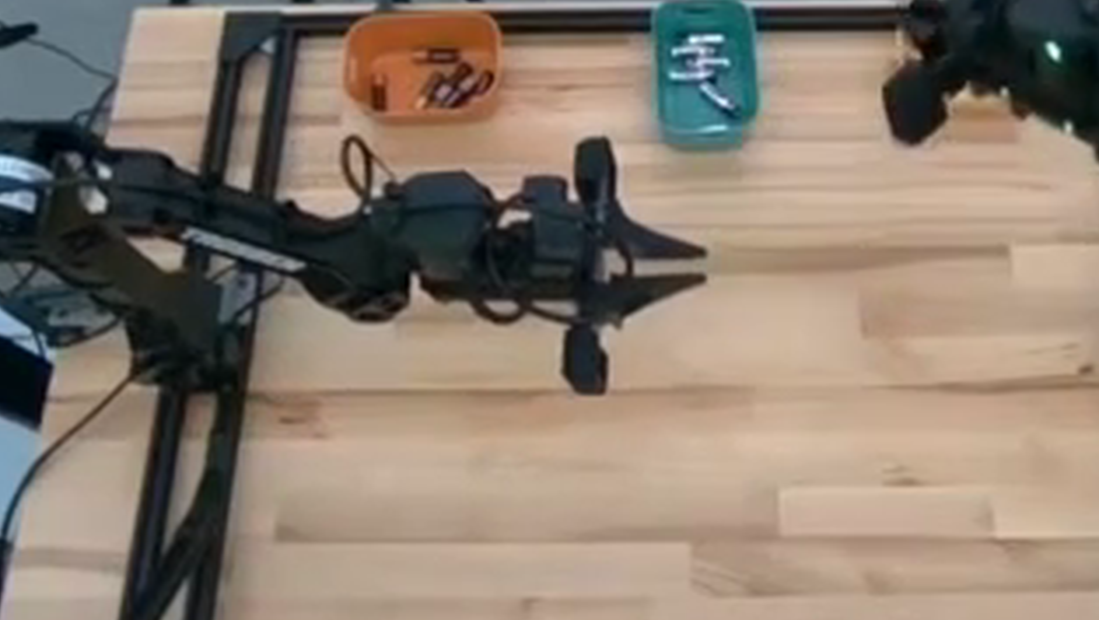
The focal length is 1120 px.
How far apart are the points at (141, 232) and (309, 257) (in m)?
0.112
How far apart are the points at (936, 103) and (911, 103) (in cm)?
2.8
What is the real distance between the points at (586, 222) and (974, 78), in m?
0.319
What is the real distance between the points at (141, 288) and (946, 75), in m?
0.637
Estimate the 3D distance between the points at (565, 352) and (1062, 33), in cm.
40.2
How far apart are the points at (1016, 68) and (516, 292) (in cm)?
40.4
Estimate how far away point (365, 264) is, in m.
0.811
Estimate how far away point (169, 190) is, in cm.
70.9
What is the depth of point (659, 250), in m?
0.843
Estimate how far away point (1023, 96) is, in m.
0.827
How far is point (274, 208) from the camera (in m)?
0.770
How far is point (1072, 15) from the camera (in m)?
0.738
